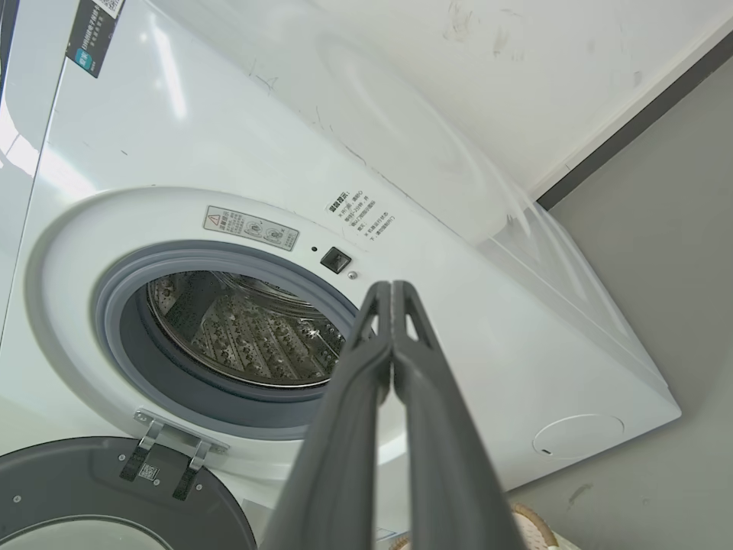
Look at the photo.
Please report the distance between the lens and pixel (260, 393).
622mm
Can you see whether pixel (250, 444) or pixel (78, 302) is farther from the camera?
pixel (250, 444)
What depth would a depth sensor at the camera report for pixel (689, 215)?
589mm
